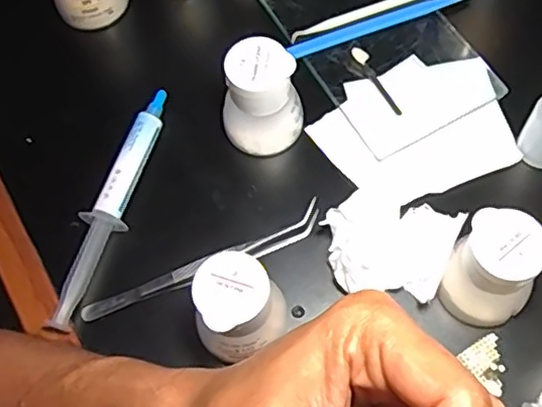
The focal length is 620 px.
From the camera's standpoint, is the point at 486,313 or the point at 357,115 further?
the point at 357,115

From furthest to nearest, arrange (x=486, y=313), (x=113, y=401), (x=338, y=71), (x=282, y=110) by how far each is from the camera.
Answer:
(x=338, y=71)
(x=282, y=110)
(x=486, y=313)
(x=113, y=401)

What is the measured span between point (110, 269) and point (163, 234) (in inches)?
1.44

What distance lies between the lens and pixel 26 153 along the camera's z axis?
48.4cm

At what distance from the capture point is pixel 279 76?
0.35m

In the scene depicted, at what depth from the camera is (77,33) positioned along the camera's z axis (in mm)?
460

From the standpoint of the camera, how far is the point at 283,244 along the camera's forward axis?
0.36 metres

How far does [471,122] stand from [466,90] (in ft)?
0.08

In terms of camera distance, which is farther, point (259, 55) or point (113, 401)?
point (259, 55)

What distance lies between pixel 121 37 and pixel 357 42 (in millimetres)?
176

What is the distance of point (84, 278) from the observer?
36.2cm

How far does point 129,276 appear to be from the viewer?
1.202 feet

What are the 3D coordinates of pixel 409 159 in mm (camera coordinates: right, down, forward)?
(86, -28, 386)

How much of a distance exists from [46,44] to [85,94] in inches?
1.75

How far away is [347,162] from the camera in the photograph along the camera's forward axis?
0.39 metres

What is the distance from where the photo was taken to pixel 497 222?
30.2 centimetres

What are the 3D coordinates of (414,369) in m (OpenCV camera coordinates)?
(0.043, 0.049, 0.183)

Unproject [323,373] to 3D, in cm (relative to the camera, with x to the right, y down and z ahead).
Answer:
(1.7, 5.4, 19.7)

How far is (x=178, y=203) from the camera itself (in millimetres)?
388

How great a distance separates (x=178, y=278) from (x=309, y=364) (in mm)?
170

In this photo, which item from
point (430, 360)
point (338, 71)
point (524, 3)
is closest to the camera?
point (430, 360)

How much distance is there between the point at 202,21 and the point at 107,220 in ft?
0.61

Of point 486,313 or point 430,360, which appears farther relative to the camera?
point 486,313
